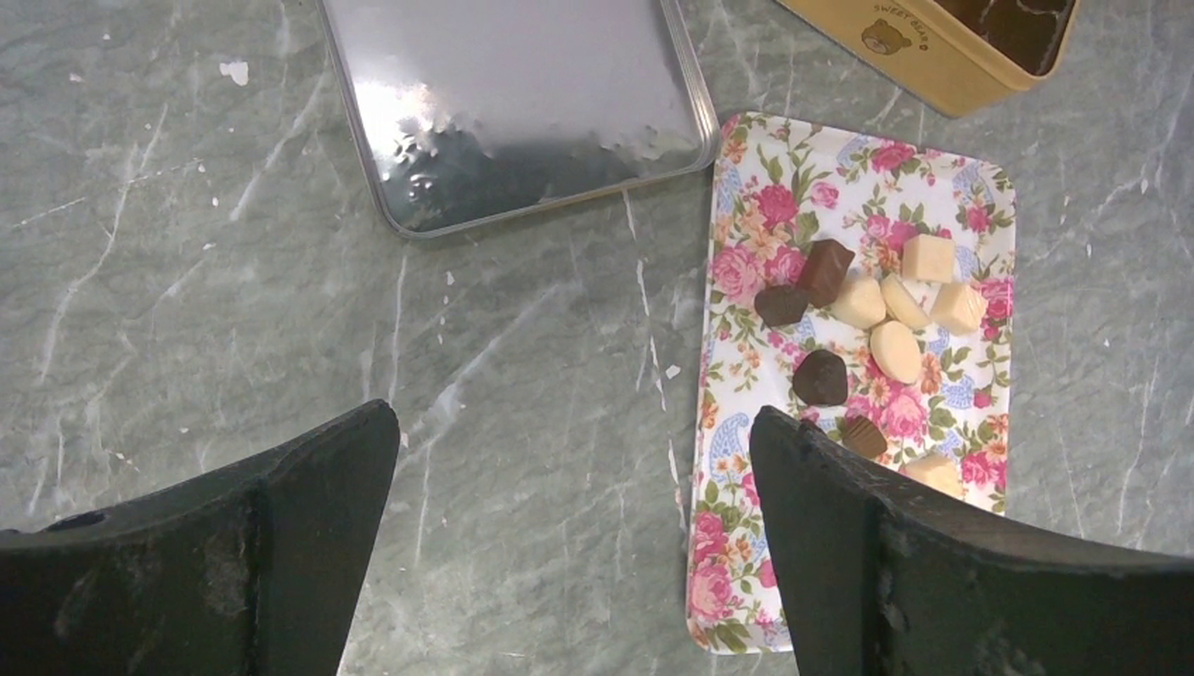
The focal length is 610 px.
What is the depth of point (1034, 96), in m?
0.416
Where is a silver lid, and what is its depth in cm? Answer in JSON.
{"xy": [528, 102], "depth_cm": 31.7}
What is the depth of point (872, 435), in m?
0.350
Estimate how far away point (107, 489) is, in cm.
26.3
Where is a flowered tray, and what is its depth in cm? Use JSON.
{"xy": [814, 182], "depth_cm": 36.2}
